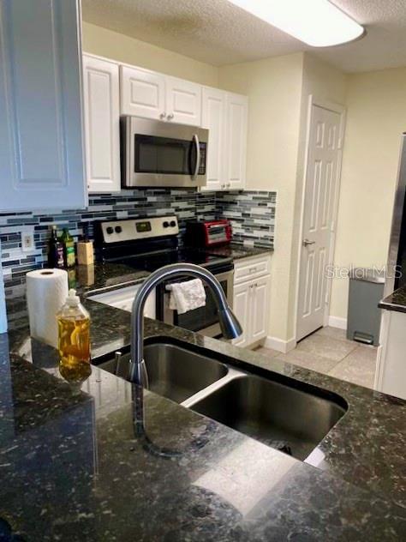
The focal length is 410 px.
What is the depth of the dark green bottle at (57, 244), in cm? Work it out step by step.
Opposite edges: (55, 226), (55, 268)
True size ≈ 26.1 cm
Size in the image = 268 - 226 = 42 px
Distance = focal length × true size / size in the image = 410 × 26.1 / 42 = 254.8 cm
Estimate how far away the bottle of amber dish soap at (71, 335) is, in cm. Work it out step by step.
Opposite edges: (73, 288), (74, 382)
True size ≈ 25.5 cm
Size in the image = √((74 - 73)² + (382 - 288)²) = 94 px
Distance = focal length × true size / size in the image = 410 × 25.5 / 94 = 111.2 cm
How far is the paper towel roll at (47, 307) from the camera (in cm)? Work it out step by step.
Opposite edges: (48, 268), (51, 346)
True size ≈ 24.0 cm
Size in the image = √((51 - 48)² + (346 - 268)²) = 78 px
Distance = focal length × true size / size in the image = 410 × 24.0 / 78 = 126.2 cm
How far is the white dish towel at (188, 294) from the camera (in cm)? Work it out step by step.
Opposite edges: (168, 303), (206, 295)
True size ≈ 24.4 cm
Size in the image = √((206 - 168)² + (303 - 295)²) = 39 px
Distance = focal length × true size / size in the image = 410 × 24.4 / 39 = 256.5 cm
